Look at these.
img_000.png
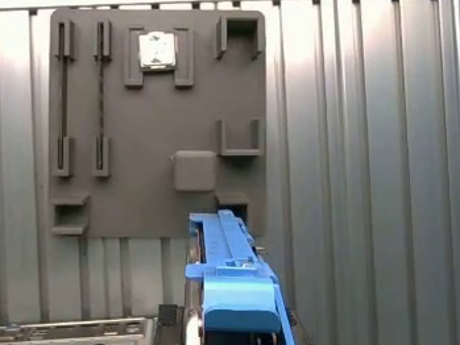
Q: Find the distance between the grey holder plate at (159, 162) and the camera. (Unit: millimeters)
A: 493 millimetres
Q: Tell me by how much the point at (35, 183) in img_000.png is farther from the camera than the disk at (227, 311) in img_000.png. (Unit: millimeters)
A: 378 millimetres
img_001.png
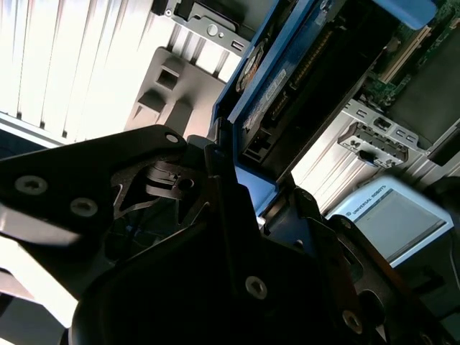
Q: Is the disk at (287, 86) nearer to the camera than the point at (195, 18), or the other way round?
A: the disk at (287, 86)
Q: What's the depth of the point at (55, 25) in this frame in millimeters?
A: 414 millimetres
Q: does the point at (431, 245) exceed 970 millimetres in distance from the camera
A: yes
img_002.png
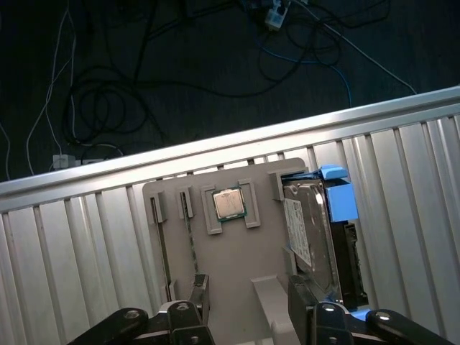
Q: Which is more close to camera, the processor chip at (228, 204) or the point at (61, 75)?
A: the processor chip at (228, 204)
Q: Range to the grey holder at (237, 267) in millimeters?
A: 354 millimetres
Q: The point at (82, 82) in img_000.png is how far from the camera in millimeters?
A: 478 millimetres
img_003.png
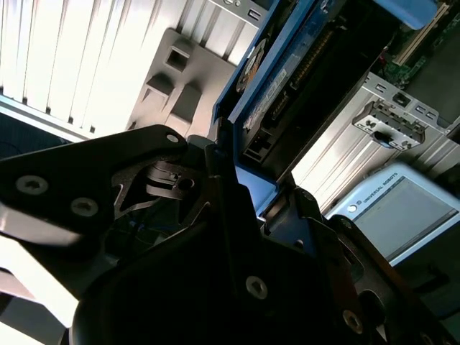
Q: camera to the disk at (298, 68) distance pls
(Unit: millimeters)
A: 116 millimetres
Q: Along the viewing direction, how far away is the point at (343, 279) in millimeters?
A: 84 millimetres
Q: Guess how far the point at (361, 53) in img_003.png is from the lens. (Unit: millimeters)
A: 107 millimetres
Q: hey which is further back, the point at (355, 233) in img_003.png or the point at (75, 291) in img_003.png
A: the point at (355, 233) in img_003.png
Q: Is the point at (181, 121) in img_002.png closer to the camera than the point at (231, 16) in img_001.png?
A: no
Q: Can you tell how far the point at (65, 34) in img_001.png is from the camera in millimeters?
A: 421 millimetres
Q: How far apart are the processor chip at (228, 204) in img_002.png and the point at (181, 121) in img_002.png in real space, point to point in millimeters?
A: 915 millimetres
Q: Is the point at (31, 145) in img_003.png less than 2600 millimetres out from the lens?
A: yes
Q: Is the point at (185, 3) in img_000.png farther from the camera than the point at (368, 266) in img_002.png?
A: yes
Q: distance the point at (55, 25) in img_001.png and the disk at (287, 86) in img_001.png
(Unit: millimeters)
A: 446 millimetres
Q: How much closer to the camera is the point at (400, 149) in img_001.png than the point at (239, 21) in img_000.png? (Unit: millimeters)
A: 102 millimetres
